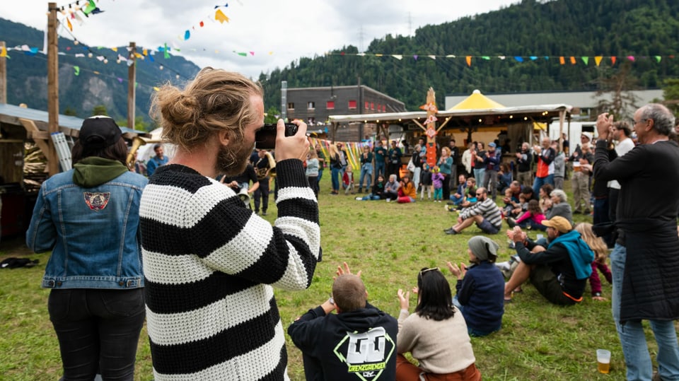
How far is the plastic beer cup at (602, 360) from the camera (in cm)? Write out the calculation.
Opposite edges: (603, 349), (603, 373)
True size ≈ 19.7 cm
Apparent size = 373 - 349 = 24 px
Focal length ≈ 420 px
Depth = focal length · true size / apparent size = 420 · 19.7 / 24 = 344.8 cm
